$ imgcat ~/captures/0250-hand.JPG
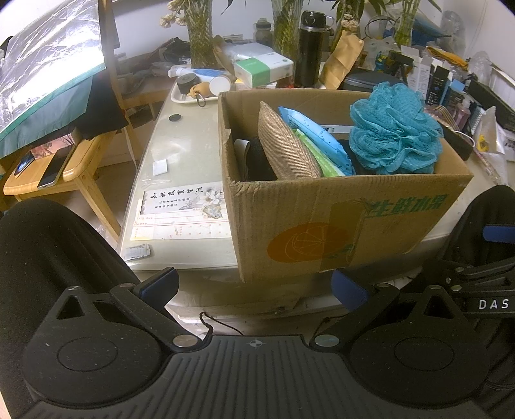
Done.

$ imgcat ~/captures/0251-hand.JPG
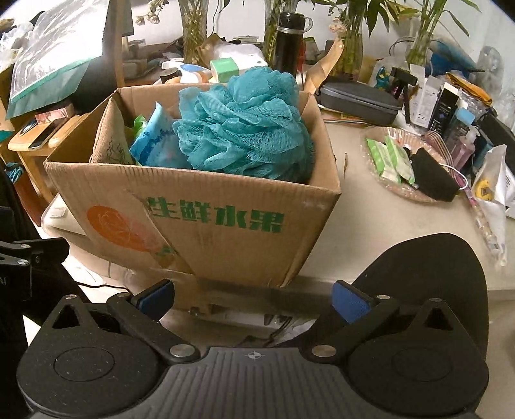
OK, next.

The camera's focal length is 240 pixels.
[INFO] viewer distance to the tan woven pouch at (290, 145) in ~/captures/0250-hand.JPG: 18.5 centimetres
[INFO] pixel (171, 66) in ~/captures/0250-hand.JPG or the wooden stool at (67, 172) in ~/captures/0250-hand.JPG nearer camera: the wooden stool at (67, 172) in ~/captures/0250-hand.JPG
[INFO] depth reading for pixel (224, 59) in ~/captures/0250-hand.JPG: 57.8 centimetres
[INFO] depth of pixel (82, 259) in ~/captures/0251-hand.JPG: 36.5 centimetres
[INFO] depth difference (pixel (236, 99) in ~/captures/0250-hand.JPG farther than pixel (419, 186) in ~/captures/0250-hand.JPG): 8.3 centimetres
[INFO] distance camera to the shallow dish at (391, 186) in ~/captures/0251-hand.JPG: 39.6 centimetres
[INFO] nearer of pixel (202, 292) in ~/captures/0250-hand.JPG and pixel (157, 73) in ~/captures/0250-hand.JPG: pixel (202, 292) in ~/captures/0250-hand.JPG
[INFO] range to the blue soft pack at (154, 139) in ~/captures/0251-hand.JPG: 19.8 centimetres
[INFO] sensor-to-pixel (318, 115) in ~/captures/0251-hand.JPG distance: 21.8 centimetres
